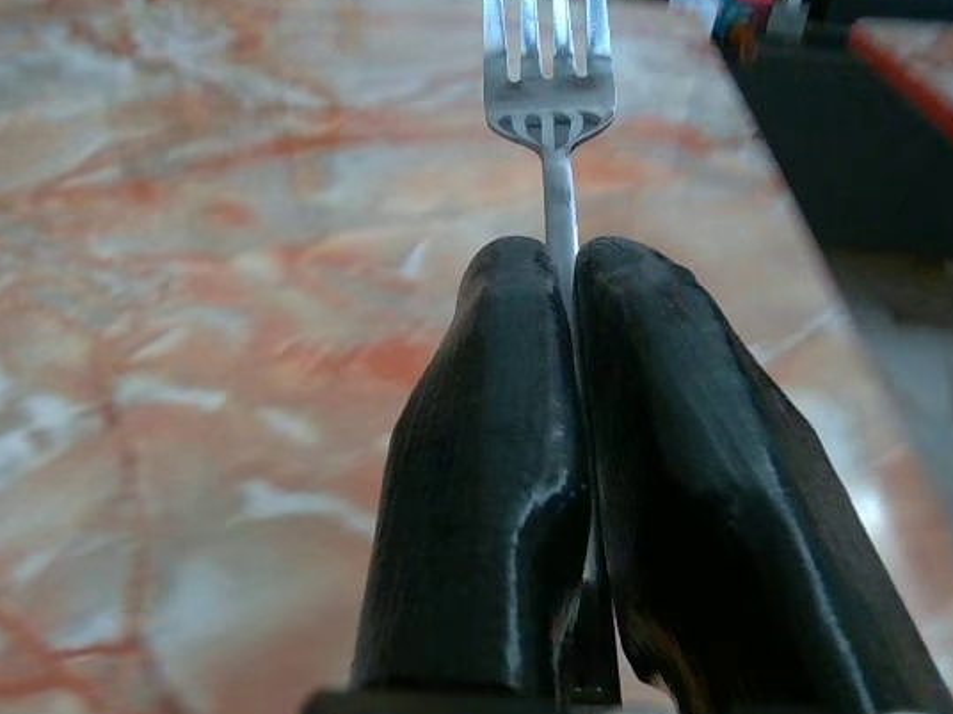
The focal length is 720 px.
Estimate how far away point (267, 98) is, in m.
0.442
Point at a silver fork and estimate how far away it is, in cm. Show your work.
Position in the image: (546, 114)
Edge pixels: (486, 111), (612, 111)
Size in pixels = 612 - 486 = 126 px
Physical size ≈ 2.3 cm
Distance = focal length * physical size / size in pixels = 720 * 2.3 / 126 = 13.1 cm
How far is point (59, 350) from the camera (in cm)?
24.0
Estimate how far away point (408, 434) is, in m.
0.067
